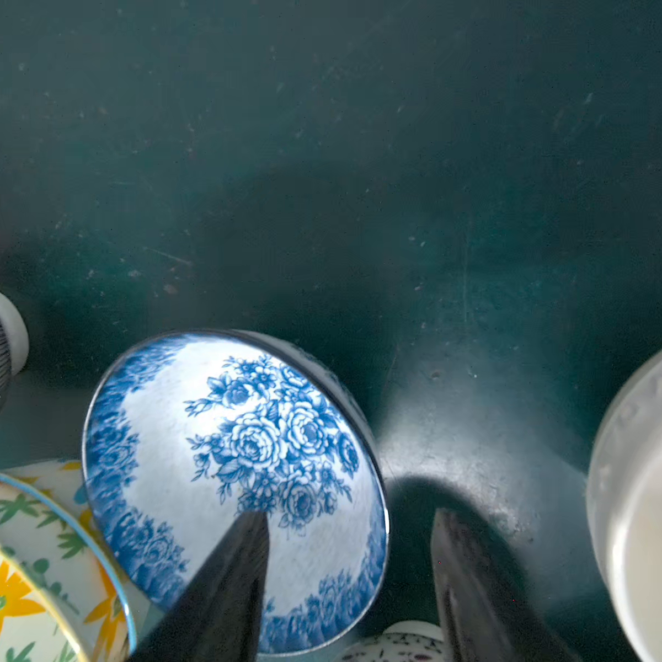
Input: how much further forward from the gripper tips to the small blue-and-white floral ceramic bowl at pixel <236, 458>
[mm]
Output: Around 65 mm
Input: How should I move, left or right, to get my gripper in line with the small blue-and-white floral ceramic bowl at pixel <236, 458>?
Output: Left
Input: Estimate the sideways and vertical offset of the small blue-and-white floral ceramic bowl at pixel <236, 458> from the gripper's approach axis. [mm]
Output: 46 mm left, then 40 mm down
